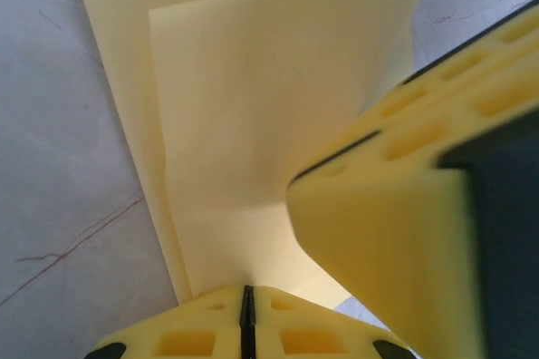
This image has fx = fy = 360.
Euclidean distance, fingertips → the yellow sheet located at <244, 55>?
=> 6.2 centimetres
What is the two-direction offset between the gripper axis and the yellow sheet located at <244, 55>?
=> left: 0.1 centimetres; up: 6.0 centimetres
